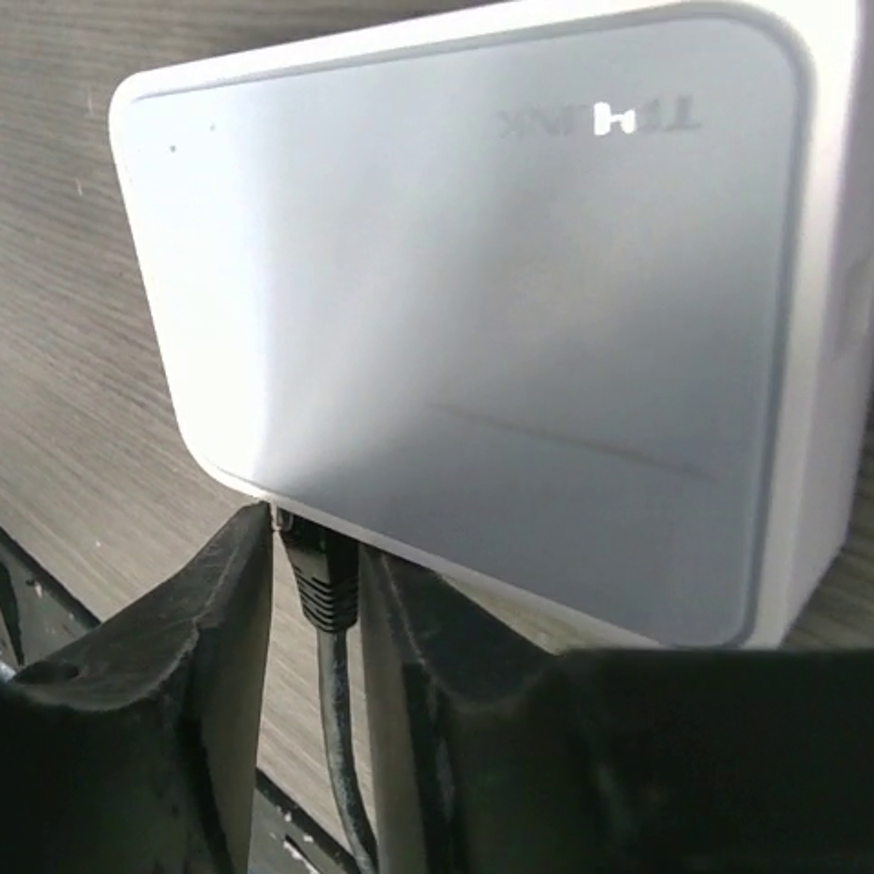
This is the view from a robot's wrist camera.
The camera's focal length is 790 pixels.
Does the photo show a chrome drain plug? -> no
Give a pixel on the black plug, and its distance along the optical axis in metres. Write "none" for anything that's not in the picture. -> column 321, row 574, 0.14 m
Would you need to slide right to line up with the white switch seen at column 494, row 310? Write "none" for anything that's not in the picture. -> yes
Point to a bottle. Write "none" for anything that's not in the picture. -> none
